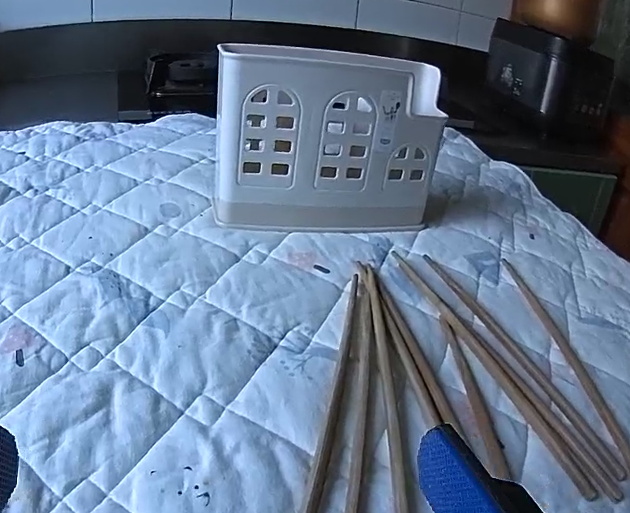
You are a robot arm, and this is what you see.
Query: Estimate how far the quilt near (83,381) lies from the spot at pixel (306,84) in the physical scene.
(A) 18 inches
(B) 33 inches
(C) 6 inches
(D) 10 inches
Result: (D) 10 inches
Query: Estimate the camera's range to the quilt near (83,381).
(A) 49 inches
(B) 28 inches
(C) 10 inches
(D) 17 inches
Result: (C) 10 inches
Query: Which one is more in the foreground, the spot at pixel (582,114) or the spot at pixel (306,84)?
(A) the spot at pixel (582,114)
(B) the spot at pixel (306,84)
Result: (B) the spot at pixel (306,84)
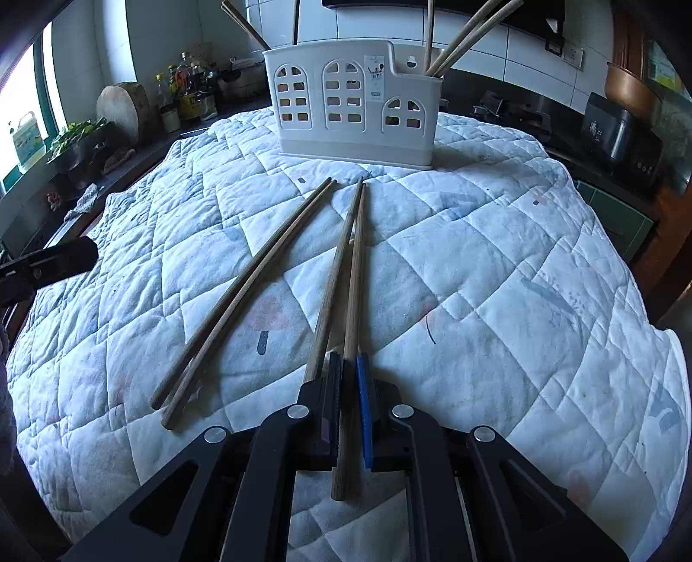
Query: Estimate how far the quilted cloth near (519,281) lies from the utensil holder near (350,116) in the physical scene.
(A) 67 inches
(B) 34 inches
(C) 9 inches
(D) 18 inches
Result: (C) 9 inches
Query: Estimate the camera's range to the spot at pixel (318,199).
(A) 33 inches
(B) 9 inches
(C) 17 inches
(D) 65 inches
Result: (B) 9 inches
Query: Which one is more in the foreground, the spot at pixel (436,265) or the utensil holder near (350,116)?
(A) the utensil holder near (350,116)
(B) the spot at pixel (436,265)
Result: (B) the spot at pixel (436,265)
